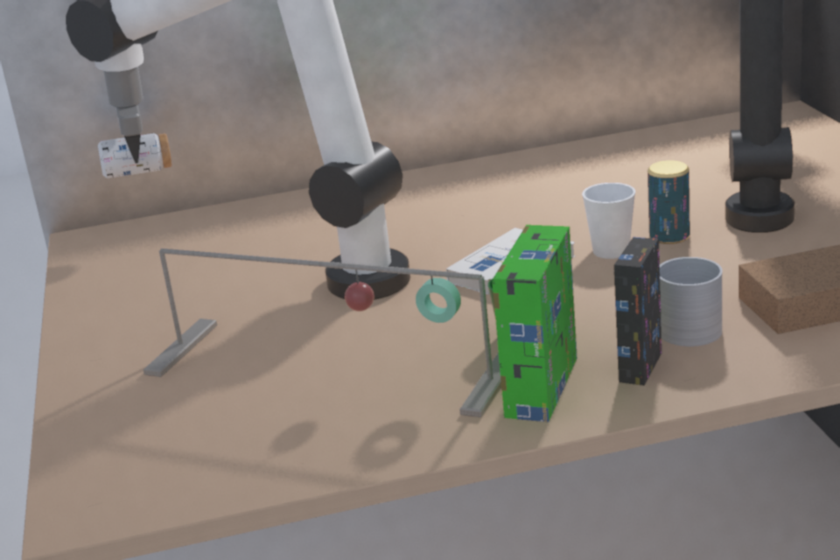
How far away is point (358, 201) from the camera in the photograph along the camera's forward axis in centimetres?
194.9

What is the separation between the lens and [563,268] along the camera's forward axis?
1.686 m

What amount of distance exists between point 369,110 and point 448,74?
16.4cm

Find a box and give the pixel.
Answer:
(535,322)

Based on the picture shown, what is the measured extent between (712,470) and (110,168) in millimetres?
1396

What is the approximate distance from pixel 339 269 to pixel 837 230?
0.798 metres

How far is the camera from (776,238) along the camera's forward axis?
6.820 ft

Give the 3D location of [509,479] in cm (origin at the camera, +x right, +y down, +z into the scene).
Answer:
(19.3, 42.9, 279.3)

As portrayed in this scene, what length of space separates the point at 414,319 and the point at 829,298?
0.595 metres

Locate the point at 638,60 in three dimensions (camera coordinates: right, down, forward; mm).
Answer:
(426, -428, 2537)

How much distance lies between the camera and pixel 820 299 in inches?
70.59

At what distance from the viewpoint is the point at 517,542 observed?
8.520ft

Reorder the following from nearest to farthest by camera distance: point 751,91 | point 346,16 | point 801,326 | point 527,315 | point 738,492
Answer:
point 527,315 < point 801,326 < point 751,91 < point 346,16 < point 738,492

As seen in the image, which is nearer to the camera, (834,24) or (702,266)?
(702,266)

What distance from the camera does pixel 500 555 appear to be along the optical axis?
8.414 feet

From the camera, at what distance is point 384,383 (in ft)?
5.872

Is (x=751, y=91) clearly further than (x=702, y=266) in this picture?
Yes

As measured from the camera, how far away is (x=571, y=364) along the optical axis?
1.765 m
